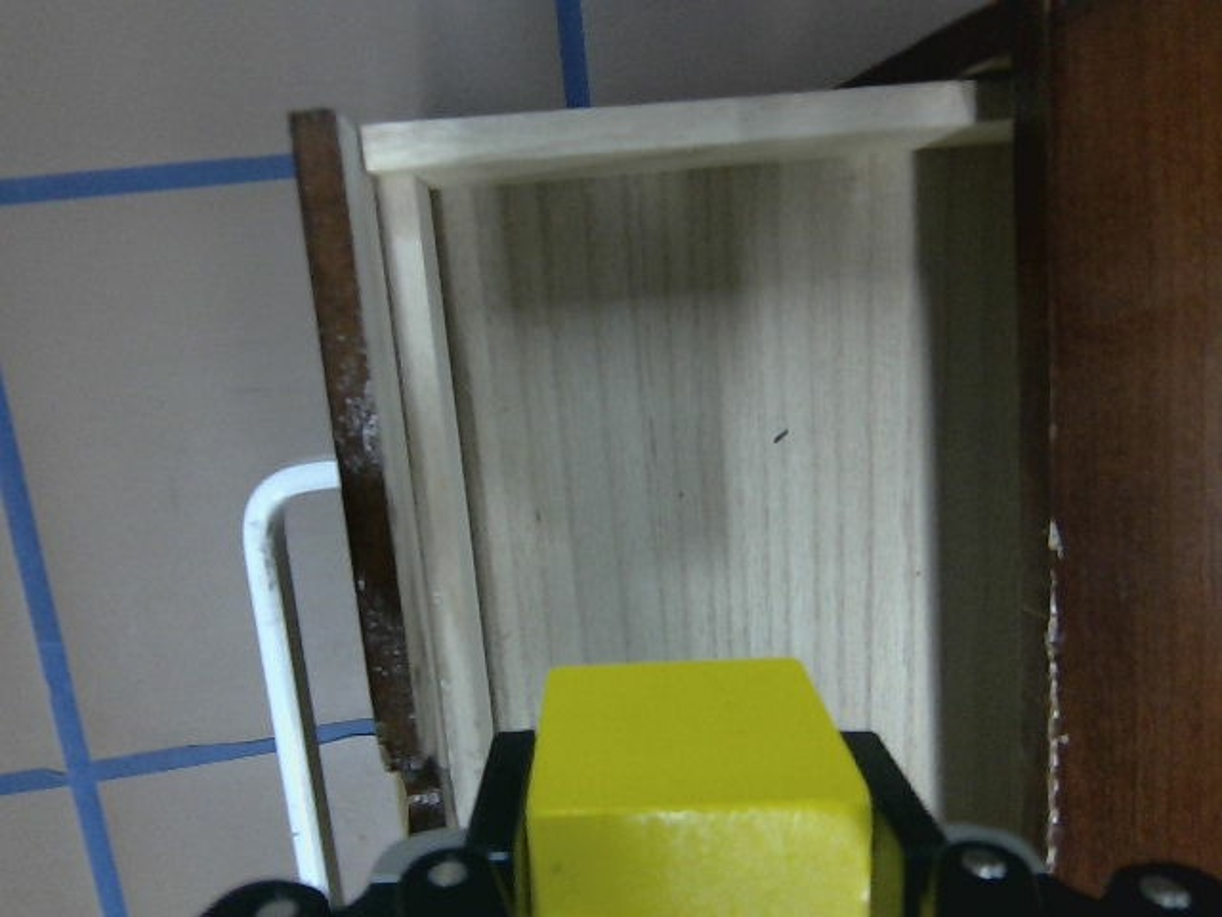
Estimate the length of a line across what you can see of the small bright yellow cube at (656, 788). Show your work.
True span ≈ 4.8 cm
Edges: (529, 788), (865, 788)
Span in the image = 865 - 529 = 336 px
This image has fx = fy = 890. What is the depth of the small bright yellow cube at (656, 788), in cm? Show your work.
Depth = focal length * true span / span in the image = 890 * 4.8 / 336 = 12.7 cm
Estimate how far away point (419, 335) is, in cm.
20.6
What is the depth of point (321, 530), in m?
0.374
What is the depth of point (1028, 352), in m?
0.188
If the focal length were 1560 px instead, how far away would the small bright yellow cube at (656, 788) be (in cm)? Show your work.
Depth = focal length * true span / span in the image = 1560 * 4.8 / 336 = 22.3 cm
